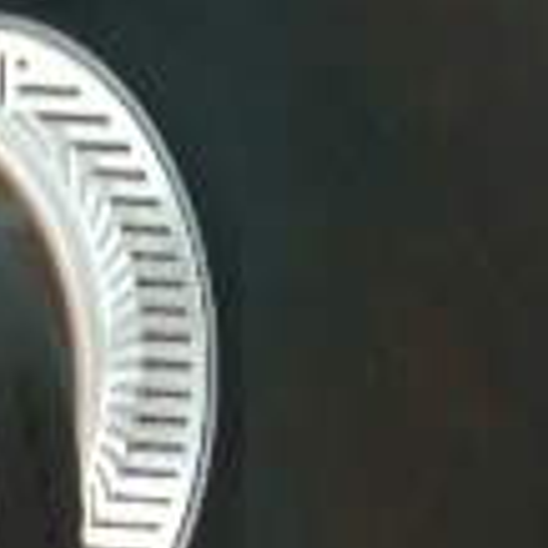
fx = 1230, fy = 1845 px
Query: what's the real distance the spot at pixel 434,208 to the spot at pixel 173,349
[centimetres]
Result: Approximately 9.4 cm.
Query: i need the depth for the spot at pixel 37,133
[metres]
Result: It's about 0.382 m away.
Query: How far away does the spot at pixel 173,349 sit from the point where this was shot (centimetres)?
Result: The depth is 39.2 cm.
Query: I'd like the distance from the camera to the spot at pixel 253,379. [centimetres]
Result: Somewhere near 41.7 cm.
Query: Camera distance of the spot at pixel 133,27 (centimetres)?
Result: The depth is 41.2 cm.
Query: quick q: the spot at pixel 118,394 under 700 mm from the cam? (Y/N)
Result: Y.
